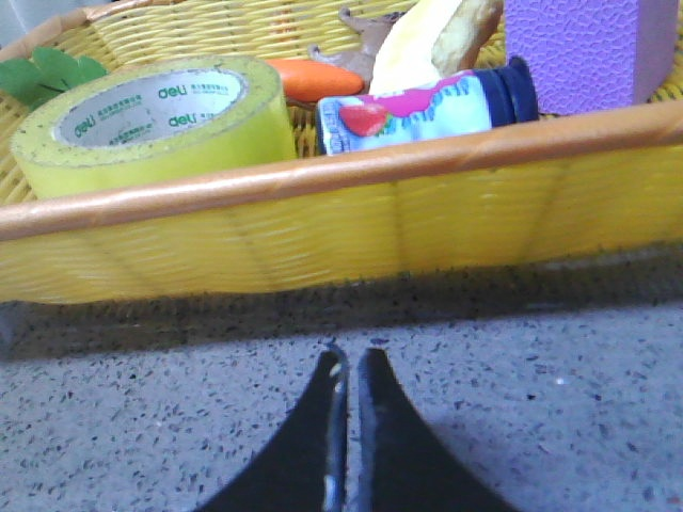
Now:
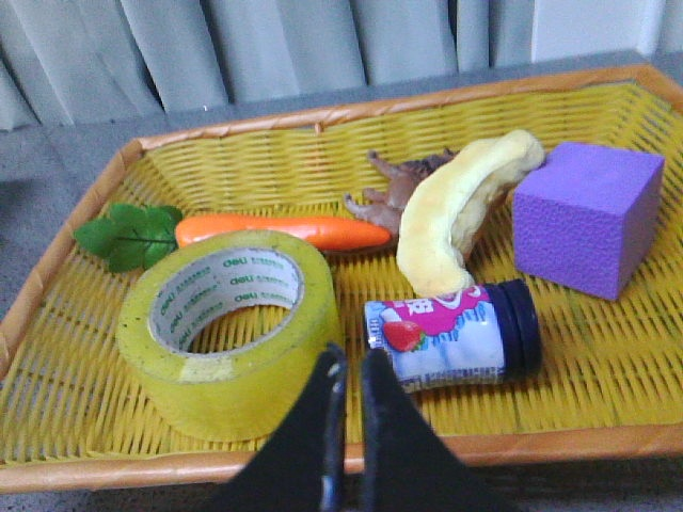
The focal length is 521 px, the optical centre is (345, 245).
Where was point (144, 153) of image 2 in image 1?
[89, 23]
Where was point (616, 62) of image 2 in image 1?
out of view
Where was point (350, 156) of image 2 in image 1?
[321, 19]
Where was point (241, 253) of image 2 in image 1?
[179, 78]
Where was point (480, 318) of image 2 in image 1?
[463, 92]
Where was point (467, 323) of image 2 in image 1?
[446, 99]
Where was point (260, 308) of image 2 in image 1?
hidden
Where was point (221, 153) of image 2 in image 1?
[174, 20]
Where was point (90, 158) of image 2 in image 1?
hidden
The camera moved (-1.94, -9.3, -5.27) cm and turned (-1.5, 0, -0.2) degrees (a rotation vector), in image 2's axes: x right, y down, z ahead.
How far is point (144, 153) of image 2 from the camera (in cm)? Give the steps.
Match in image 1: (89, 23)
Lens distortion: small
Without the rotation = (89, 23) rotated by (1.5, 0, 0.2) degrees = (87, 6)
Parallax in y = 6 - 153 = -147 px
Pixels from centre = 6 - 245 = -239 px
Depth = (focal length * move down - pixels from centre * move ahead) / parallax = (521 * (-9.3) - (-239) * (-5.27)) / (-147) = (-4845.3 - 1259.53) / (-147) = -6104.83 / (-147) = 41.5 cm
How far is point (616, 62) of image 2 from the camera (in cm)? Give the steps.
Match in image 1: out of view, so can't triangulate
Depth: about 54.3 cm
